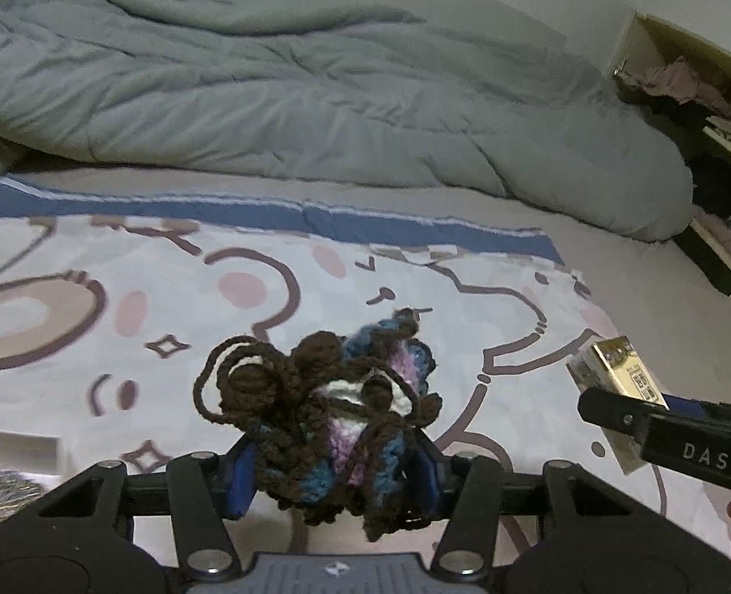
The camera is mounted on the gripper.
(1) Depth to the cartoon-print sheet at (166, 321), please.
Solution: around 12.9 inches
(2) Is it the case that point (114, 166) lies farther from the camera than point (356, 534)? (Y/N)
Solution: Y
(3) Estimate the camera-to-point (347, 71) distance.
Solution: around 28.4 inches
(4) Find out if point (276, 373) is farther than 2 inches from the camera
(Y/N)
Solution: Y
